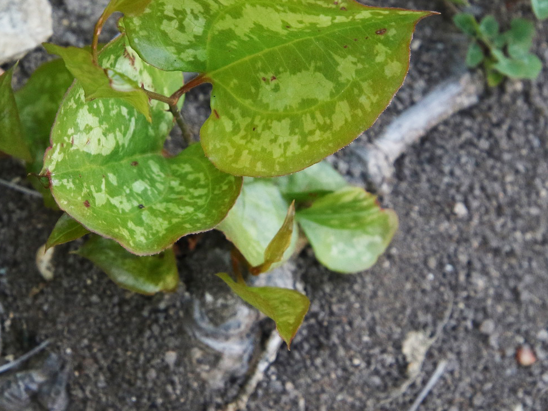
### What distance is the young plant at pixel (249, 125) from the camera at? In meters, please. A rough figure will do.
0.19 metres

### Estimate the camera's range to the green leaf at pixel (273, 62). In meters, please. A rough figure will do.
0.19 metres

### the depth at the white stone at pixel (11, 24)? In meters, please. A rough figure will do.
0.26 metres

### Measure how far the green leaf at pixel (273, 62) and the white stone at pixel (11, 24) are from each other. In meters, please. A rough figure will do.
0.10 metres

